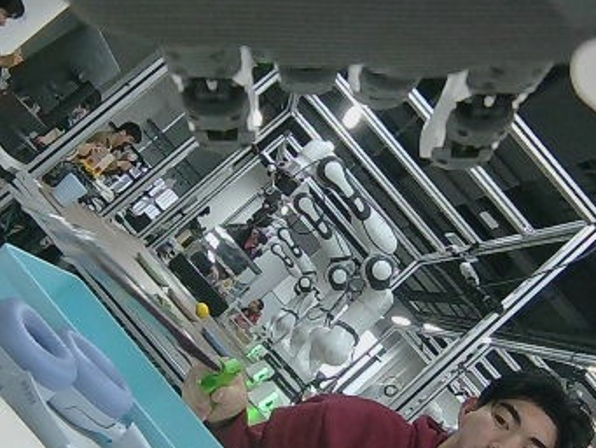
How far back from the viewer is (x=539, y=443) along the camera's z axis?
119.4cm

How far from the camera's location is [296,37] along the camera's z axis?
0.105 metres

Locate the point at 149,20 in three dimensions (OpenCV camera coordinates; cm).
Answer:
(-1.9, -2.6, 10.5)

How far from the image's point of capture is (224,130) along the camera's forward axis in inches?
7.73

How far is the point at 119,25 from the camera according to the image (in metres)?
0.106

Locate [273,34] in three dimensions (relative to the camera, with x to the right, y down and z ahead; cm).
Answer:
(-0.3, -2.4, 10.5)

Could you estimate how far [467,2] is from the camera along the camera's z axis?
9.4cm

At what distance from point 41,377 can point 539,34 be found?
1.700 ft

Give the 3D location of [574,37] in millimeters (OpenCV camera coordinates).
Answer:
(34, -23, 99)

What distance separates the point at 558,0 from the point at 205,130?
0.124m

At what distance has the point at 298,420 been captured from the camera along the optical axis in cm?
142.0

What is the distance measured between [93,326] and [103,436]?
282 millimetres

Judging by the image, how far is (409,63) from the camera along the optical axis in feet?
0.356

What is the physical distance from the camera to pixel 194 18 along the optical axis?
0.339 ft

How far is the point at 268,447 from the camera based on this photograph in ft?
4.622
